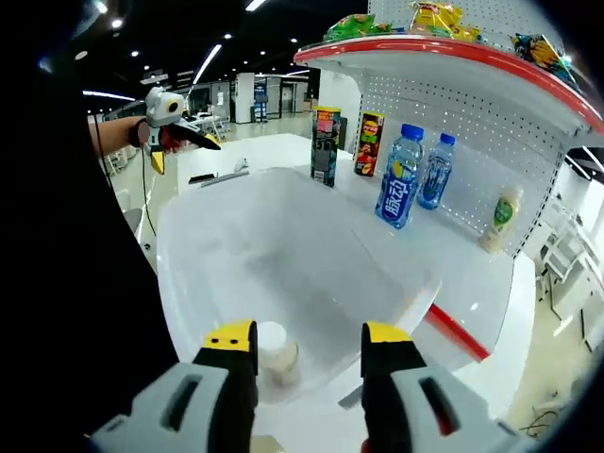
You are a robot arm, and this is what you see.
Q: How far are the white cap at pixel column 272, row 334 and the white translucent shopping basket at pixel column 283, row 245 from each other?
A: 335 millimetres
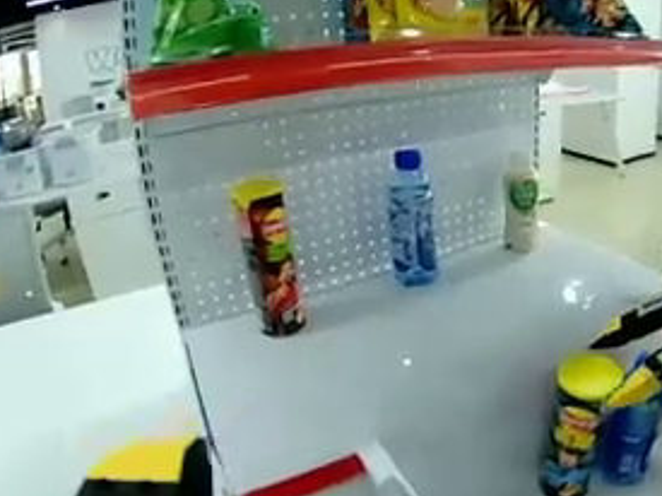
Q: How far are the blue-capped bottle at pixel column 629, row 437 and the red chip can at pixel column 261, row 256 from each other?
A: 505 millimetres
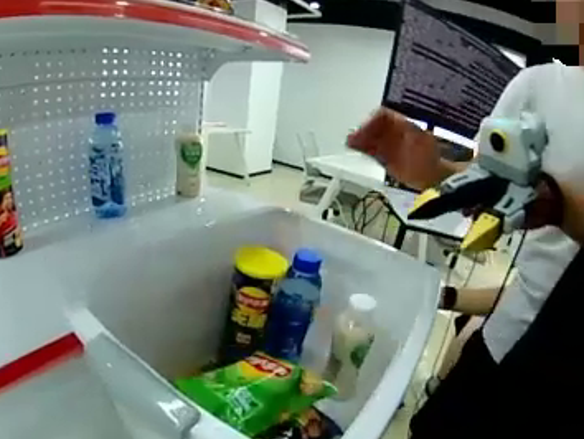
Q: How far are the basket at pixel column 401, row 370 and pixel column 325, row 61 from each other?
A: 5196 millimetres
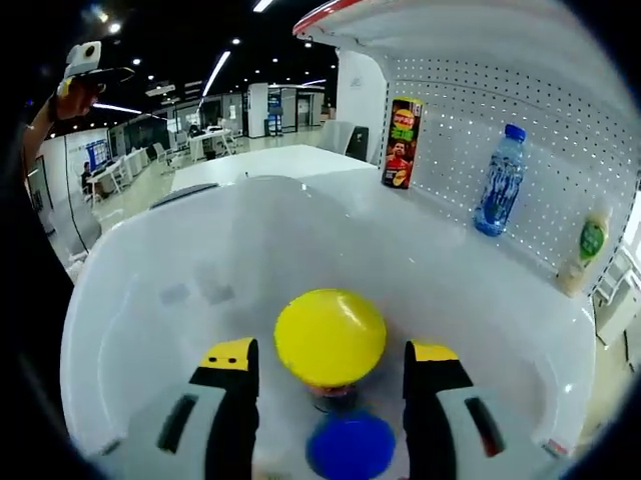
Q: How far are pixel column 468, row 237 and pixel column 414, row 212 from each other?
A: 110 millimetres
